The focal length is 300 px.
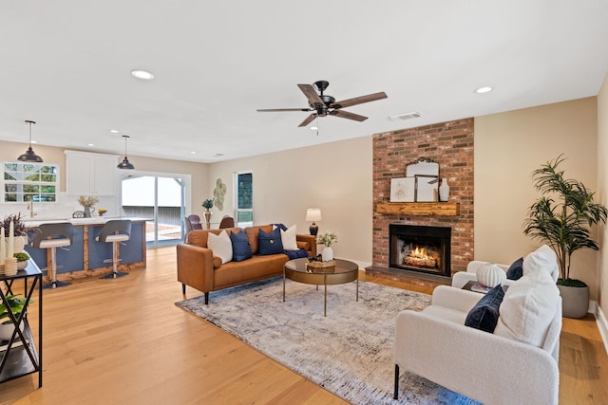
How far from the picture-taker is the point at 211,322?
3176 millimetres

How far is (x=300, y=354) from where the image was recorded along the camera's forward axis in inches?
101

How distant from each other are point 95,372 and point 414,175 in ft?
15.6

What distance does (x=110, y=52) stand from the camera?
247 centimetres

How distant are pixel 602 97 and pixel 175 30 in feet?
13.9

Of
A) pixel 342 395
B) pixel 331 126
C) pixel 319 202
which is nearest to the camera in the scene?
pixel 342 395

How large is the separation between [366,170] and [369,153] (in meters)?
0.32

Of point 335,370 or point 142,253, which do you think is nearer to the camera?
point 335,370

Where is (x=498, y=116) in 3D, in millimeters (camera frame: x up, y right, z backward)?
(1220, 2741, -4176)

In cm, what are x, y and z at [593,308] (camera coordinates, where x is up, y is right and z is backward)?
(-124, 338, -346)

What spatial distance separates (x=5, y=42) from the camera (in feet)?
7.52

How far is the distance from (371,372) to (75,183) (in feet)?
24.5

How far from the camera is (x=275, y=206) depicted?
24.3ft

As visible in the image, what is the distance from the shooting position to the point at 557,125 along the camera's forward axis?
12.3 feet

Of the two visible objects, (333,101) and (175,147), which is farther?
(175,147)

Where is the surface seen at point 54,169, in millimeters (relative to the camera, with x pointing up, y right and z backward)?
(743, -5569, -6609)

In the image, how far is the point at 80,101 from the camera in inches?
145

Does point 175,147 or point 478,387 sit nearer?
point 478,387

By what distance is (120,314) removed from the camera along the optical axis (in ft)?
11.3

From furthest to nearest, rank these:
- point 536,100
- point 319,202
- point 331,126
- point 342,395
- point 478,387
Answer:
point 319,202
point 331,126
point 536,100
point 342,395
point 478,387

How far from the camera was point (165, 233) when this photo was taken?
8.66 meters

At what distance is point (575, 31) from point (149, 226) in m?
9.03

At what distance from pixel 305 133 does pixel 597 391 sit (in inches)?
185
